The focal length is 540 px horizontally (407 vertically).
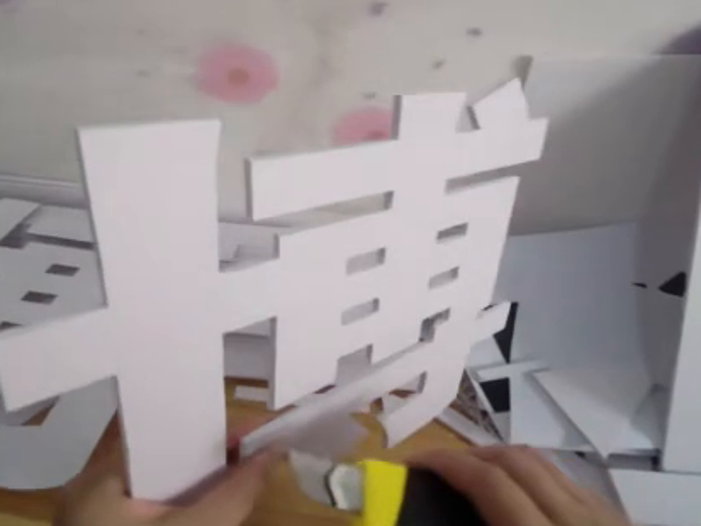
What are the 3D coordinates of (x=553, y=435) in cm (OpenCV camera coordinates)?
(14.1, 15.6, 43.8)

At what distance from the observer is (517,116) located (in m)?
0.268

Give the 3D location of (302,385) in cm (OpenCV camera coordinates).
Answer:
(-2.3, 7.1, 26.5)

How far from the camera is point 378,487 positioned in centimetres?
23.5

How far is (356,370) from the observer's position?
11.57 inches

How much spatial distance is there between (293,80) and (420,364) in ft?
1.054

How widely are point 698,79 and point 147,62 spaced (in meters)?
0.464

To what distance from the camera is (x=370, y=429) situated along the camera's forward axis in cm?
34.3

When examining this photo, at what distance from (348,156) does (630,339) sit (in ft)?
1.324

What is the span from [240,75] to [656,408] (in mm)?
481

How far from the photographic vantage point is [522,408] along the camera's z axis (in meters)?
0.453

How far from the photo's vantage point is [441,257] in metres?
0.290

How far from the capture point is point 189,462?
0.238 metres

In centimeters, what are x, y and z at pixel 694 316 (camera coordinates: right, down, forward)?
(24.2, 4.6, 42.1)

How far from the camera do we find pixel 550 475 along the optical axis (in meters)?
0.254

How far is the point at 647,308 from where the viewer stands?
1.716ft

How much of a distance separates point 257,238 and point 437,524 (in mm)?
160
